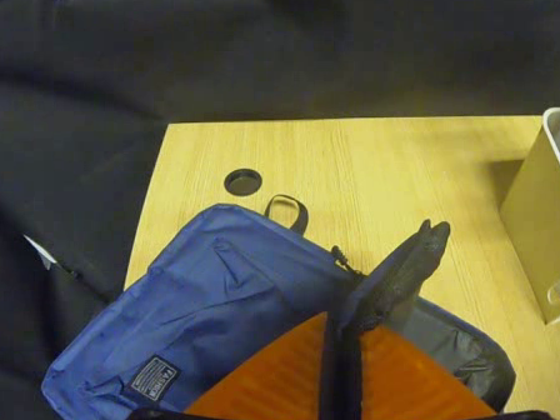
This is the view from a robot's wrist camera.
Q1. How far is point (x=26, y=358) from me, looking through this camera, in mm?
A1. 572 mm

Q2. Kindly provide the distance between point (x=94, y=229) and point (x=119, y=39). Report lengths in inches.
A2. 18.8 in

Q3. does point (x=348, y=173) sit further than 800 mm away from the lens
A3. Nope

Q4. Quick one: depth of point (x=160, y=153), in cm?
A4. 63.1 cm

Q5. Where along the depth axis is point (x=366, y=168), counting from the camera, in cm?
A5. 60.0 cm

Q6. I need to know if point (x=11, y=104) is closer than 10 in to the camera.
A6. Nope

